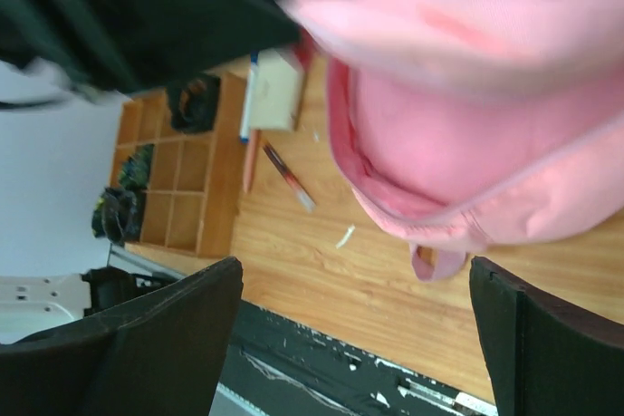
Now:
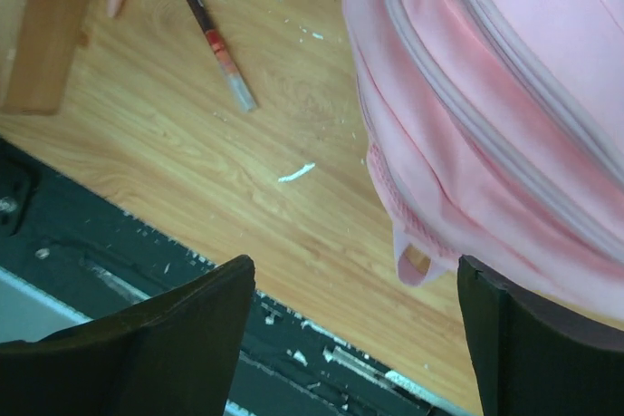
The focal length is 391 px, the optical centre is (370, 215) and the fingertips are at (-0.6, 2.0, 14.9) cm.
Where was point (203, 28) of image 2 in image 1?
[282, 174]
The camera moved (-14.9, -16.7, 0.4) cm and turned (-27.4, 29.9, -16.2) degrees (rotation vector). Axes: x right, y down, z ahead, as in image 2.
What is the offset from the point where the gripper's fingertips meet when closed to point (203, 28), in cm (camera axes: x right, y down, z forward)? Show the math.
In image 1: (282, 174)
Lens distortion: small
Without the rotation = (282, 174) rotated by (27.4, -29.9, 16.2) degrees = (9, -190)
Shift in y = -190 - 28 = -218 px
Pixels from centre = -190 - 215 = -405 px
Depth = (focal length · move down - pixels from centre · move ahead) / shift = (391 · (-16.7) - (-405) · 0.4) / (-218) = (-6529.7 - (-162)) / (-218) = -6367.7 / (-218) = 29.2 cm
Right of the camera ≈ -12.6 cm
Down from the camera ≈ -14.1 cm
From the fingertips = (right, down, depth) - fingertips = (-12.6, -14.1, 29.2) - (-0.6, 2.0, 14.9) = (-12.0, -16.1, 14.3) cm
Would closing now pinch that exact spot? no
